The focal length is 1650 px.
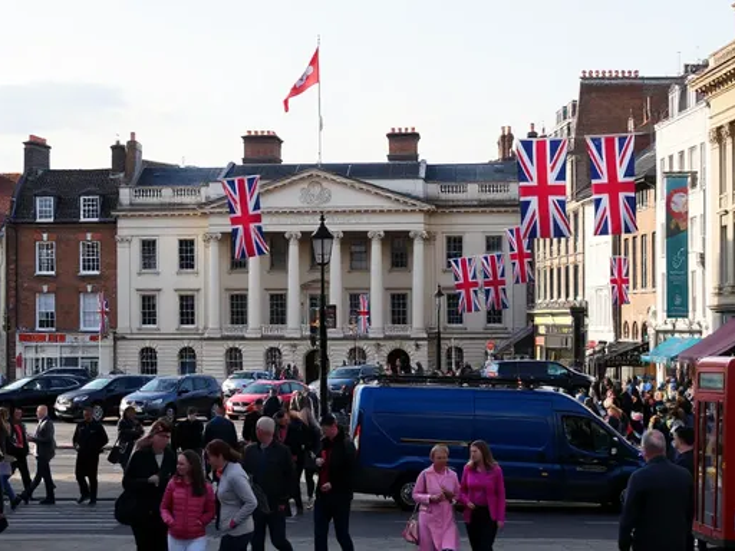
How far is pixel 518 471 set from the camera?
1002 inches

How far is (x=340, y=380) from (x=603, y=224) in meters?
21.4

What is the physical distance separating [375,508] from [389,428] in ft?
6.04

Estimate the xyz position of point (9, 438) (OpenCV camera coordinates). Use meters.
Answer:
(-5.79, 2.63, 26.52)

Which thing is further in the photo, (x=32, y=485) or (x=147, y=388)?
(x=147, y=388)

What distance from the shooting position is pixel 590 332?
76.3 metres

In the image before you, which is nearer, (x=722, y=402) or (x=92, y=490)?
(x=722, y=402)

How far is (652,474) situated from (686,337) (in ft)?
145

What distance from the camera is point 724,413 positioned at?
62.9ft

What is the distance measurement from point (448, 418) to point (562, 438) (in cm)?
179

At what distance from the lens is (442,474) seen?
16.3m

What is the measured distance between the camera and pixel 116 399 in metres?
50.9

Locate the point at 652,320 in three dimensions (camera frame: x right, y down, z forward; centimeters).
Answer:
(1094, 174, 6350)

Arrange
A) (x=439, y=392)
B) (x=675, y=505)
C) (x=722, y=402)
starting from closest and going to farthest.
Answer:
(x=675, y=505) < (x=722, y=402) < (x=439, y=392)

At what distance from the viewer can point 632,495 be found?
13.5 m

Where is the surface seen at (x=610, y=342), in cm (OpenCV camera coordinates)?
(1032, 283, 7012)

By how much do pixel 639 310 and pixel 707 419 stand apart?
47.1 m

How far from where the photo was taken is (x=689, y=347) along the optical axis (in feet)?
172

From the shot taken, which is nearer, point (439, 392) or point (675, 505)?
point (675, 505)

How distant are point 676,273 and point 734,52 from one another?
9.88 metres

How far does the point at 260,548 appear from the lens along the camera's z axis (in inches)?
704

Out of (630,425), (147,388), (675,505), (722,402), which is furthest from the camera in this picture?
(147,388)

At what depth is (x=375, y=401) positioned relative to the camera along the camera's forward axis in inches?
1008
